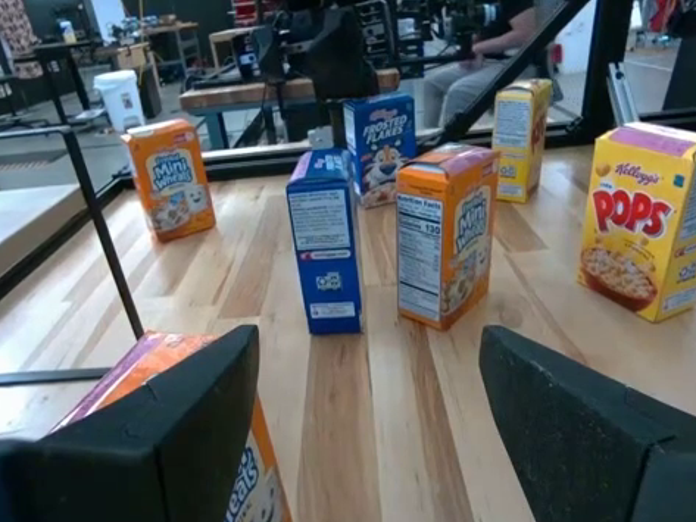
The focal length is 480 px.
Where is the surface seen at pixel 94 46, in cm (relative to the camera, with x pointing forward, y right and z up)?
(454.0, -246.4, 209.1)

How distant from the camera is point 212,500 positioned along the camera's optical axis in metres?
0.077

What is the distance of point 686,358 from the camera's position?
12.39 inches

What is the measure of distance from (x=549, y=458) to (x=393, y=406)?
22.8cm

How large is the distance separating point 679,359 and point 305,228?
0.260 metres

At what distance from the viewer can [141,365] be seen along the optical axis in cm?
15.9

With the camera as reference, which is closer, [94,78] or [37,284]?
[37,284]

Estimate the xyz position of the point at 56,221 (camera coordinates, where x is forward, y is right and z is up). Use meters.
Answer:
(0.251, -0.158, 0.022)

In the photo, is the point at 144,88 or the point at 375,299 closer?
the point at 375,299

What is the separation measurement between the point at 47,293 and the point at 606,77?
0.762m

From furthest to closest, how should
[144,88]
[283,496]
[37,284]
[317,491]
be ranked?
[144,88] → [37,284] → [317,491] → [283,496]

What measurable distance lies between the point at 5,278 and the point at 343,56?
427 mm

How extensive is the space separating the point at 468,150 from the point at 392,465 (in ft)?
0.696

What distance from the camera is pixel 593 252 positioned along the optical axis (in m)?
0.380

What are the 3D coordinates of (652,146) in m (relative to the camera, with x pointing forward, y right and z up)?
(0.315, 0.198, 0.075)

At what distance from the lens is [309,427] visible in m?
0.291

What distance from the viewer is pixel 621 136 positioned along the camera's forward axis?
0.336 metres

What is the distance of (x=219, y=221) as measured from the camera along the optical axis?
23.56 inches

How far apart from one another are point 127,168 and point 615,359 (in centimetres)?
72.6

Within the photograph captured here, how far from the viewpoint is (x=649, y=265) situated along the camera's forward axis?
1.105 feet

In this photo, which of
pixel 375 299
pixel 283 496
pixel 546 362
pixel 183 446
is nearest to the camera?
pixel 183 446

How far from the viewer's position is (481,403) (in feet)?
0.971
